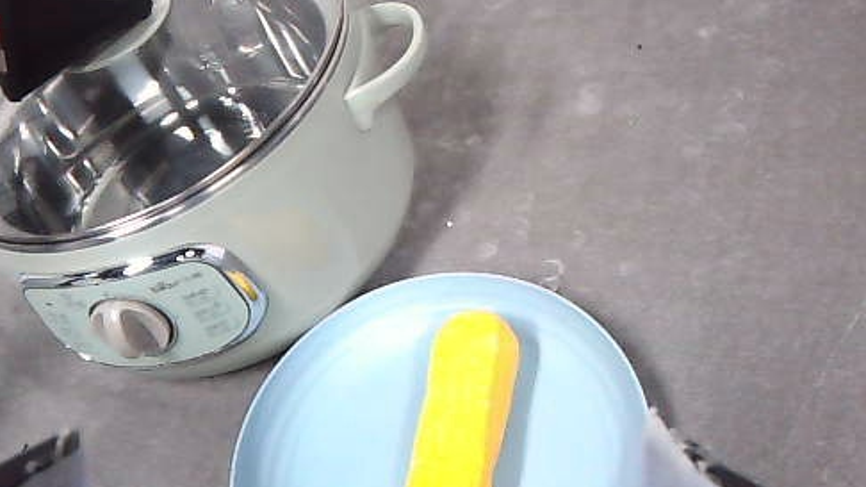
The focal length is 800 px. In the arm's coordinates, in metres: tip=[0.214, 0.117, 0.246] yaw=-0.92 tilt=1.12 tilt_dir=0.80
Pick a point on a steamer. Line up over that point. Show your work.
Steamer: pixel (305, 213)
Going straight down, the gripper lands: below the picture
Gap right in the picture ≈ -0.075 m
Gap up in the picture ≈ 0.225 m
Picture right, in the arm's axes = (cos(yaw), sin(yaw)) = (cos(-0.92), sin(-0.92)) = (0.606, -0.796)
Picture up, in the arm's axes = (-sin(yaw), cos(yaw)) = (0.796, 0.606)
Move = gap right × picture right + gap up × picture up = -0.075 × (0.606, -0.796) + 0.225 × (0.796, 0.606) = (0.134, 0.196) m
New position = tip + move = (0.214, 0.117) + (0.134, 0.196) = (0.348, 0.313) m
Distance to move = √(0.134² + 0.196²) = 0.237 m
Already lined up (within 0.02 m)? 0.237 ≥ 0.02, so no
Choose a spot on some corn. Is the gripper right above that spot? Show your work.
Corn: pixel (464, 443)
Going straight down, the gripper lands: below the picture
Gap right in the picture ≈ -0.014 m
Gap up in the picture ≈ 0.119 m
Picture right, in the arm's axes = (cos(yaw), sin(yaw)) = (cos(-0.92), sin(-0.92)) = (0.606, -0.796)
Picture up, in the arm's axes = (-sin(yaw), cos(yaw)) = (0.796, 0.606)
Move = gap right × picture right + gap up × picture up = -0.014 × (0.606, -0.796) + 0.119 × (0.796, 0.606) = (0.086, 0.083) m
New position = tip + move = (0.214, 0.117) + (0.086, 0.083) = (0.300, 0.200) m
Distance to move = √(0.086² + 0.083²) = 0.120 m
Lined up (within 0.02 m)? 0.120 ≥ 0.02, so no
